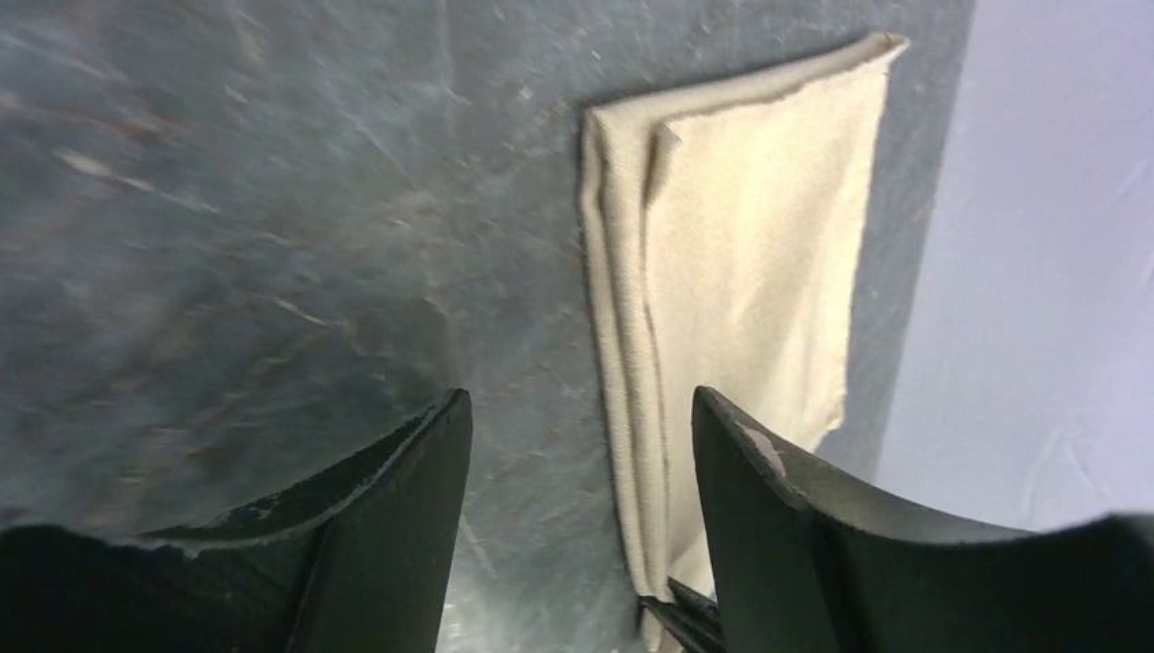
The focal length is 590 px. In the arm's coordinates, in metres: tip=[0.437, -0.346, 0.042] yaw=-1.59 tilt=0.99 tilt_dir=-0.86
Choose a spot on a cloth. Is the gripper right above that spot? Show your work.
Cloth: at (727, 163)
Where the gripper would land: (502, 375)
Gap right in the picture ≈ 0.098 m
Gap up in the picture ≈ 0.056 m
Picture right, in the arm's axes = (cos(yaw), sin(yaw)) = (cos(-1.59), sin(-1.59)) = (-0.019, -1.000)
Picture up, in the arm's axes = (-sin(yaw), cos(yaw)) = (1.000, -0.019)
Move = gap right × picture right + gap up × picture up = 0.098 × (-0.019, -1.000) + 0.056 × (1.000, -0.019) = (0.054, -0.099) m
Target = tip + move = (0.437, -0.346) + (0.054, -0.099) = (0.491, -0.445) m
Distance to move = √(0.054² + (-0.099)²) = 0.113 m
Lined up (within 0.02 m)? 0.113 ≥ 0.02, so no
